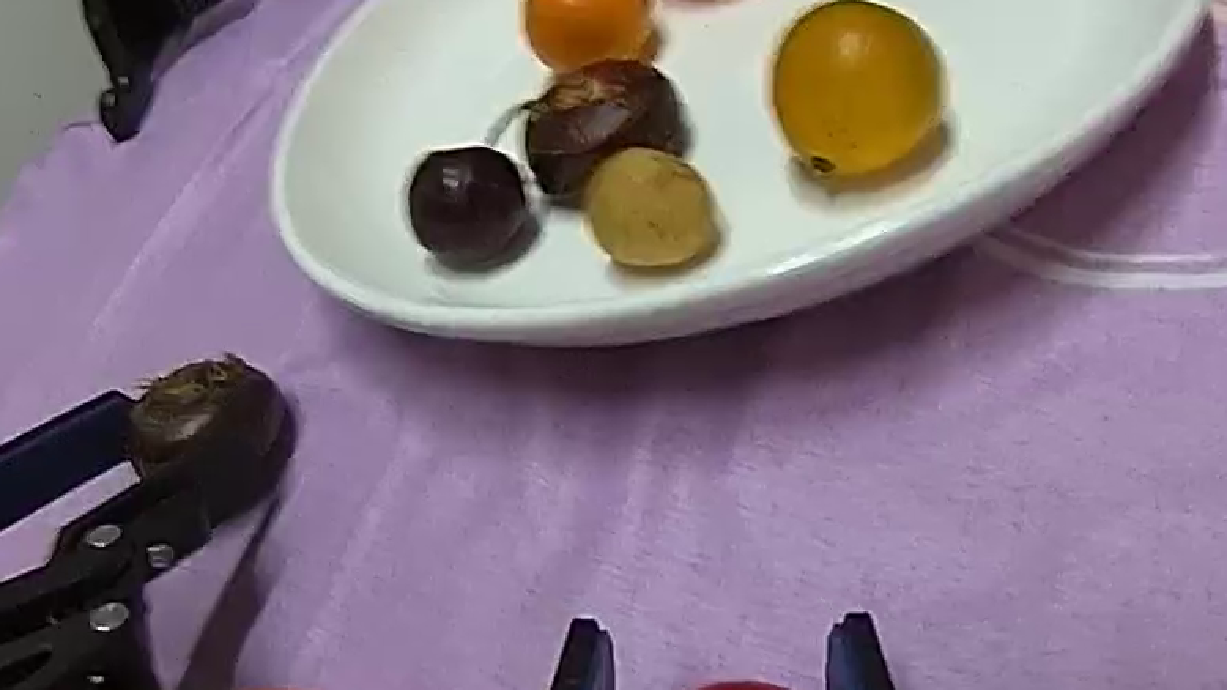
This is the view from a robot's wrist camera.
Prompt: Which side, left or right, should the arm veer to avoid clipping the yellow fruit at pixel (x=859, y=74)?
Options: right | left
Response: left

Prompt: To turn away from the yellow fruit at pixel (x=859, y=74), should the wrist camera pan right or left?
Options: left | right
Response: left

